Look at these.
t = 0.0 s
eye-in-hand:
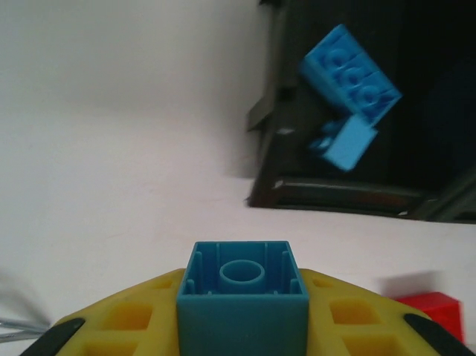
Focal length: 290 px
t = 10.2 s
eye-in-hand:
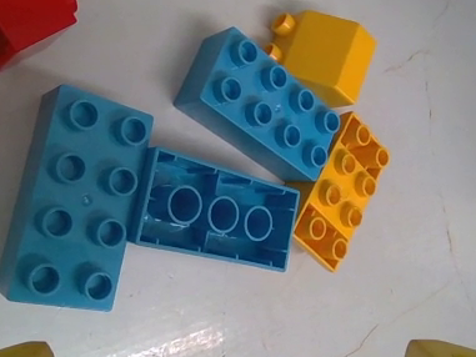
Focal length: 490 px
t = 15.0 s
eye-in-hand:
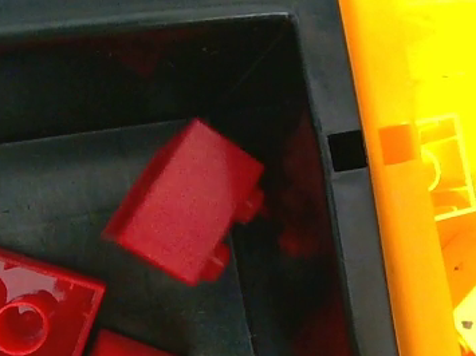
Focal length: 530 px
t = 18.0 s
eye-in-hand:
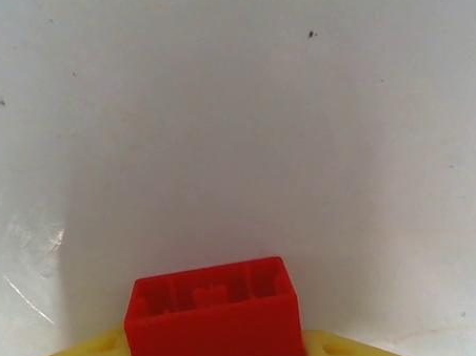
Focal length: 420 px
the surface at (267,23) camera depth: 7 cm
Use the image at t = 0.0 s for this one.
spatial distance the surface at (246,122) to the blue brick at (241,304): 15 cm
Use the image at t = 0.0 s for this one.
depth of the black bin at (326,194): 17 cm
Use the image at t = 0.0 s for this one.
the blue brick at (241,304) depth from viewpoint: 7 cm
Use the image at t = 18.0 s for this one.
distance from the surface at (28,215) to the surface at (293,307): 5 cm
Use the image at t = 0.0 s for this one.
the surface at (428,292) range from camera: 23 cm
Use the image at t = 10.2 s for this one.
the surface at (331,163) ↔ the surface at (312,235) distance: 3 cm
